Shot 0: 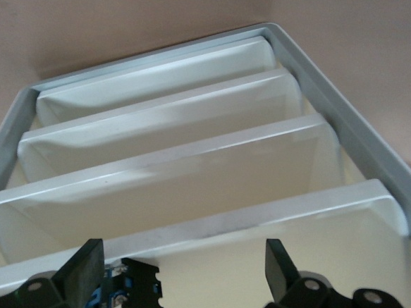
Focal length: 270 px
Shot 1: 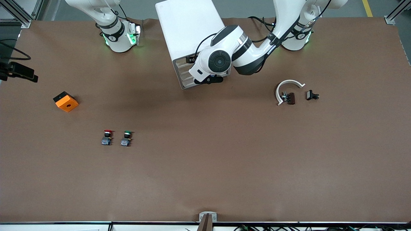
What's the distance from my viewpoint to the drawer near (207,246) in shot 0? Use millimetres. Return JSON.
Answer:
{"result_mm": 156}
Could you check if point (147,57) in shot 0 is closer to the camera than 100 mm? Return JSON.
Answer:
{"result": false}
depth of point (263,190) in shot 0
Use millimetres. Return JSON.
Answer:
{"result_mm": 228}
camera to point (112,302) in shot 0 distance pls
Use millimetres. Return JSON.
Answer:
{"result_mm": 134}
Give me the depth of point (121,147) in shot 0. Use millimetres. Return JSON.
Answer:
{"result_mm": 267}
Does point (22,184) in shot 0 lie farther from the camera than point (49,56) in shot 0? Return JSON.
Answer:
{"result": false}
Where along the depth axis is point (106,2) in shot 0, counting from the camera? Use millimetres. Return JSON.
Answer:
{"result_mm": 257}
